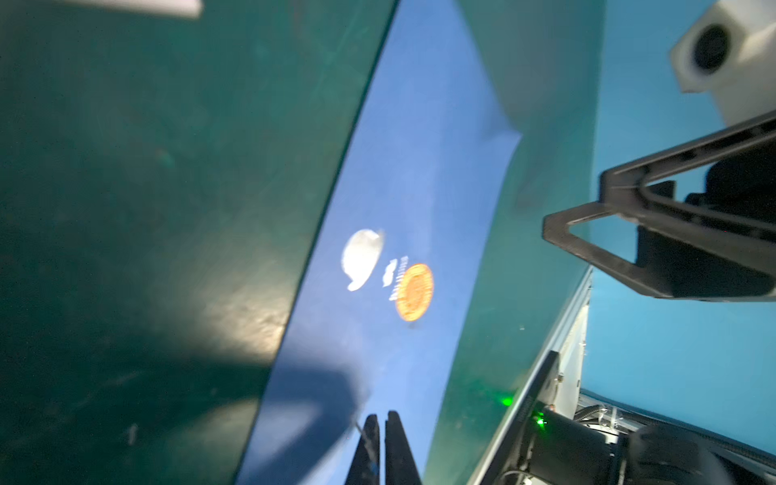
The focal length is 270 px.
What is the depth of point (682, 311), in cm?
40.6
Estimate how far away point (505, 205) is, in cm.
18.3
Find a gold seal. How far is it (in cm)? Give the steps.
Pixel: (416, 287)
Edges: (410, 321), (420, 264)
Apparent span = √((420 - 410)² + (321 - 264)²) = 58 px
Physical span ≈ 2.5 cm
Distance = focal length · physical span / apparent span = 270 · 2.5 / 58 = 11.6 cm
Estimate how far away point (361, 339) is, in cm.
10.6
